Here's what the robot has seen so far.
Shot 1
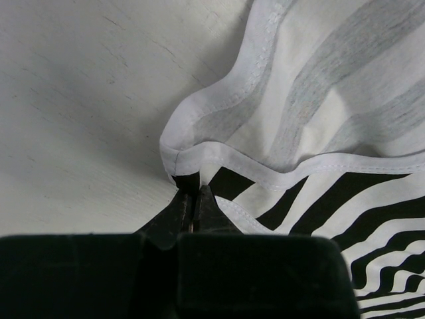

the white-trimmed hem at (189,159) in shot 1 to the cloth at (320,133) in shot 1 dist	7 cm
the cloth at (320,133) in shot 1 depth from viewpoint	13 cm
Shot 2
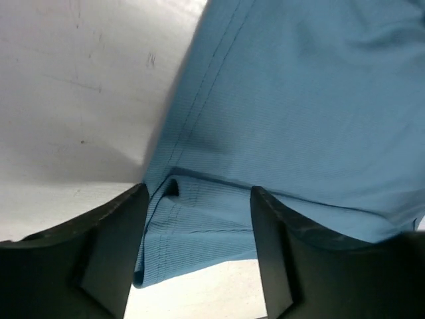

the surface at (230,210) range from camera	19 cm
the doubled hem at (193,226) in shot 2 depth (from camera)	19 cm
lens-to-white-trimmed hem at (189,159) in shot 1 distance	13 cm
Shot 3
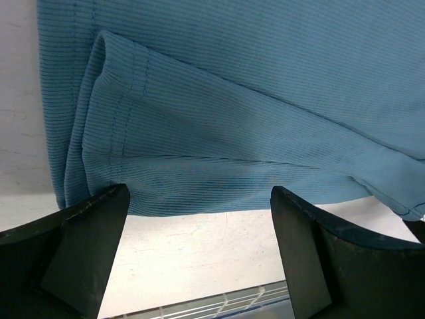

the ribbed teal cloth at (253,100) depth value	13 cm
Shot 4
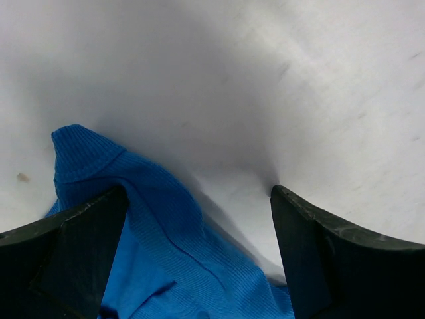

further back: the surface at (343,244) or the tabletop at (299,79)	The tabletop at (299,79)
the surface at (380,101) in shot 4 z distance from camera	12 cm
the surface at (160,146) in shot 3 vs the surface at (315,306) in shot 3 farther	The surface at (160,146) in shot 3
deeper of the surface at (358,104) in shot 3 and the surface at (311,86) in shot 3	The surface at (358,104) in shot 3
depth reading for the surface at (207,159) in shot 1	13 cm
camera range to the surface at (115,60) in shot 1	11 cm
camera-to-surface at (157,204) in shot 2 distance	17 cm
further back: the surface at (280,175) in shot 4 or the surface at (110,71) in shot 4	The surface at (280,175) in shot 4
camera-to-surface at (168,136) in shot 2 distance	14 cm
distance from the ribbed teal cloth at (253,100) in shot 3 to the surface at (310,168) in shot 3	8 cm
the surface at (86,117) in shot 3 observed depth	11 cm
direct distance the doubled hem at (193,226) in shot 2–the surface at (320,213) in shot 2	14 cm
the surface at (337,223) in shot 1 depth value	18 cm
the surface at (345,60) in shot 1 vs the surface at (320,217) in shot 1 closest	The surface at (345,60) in shot 1
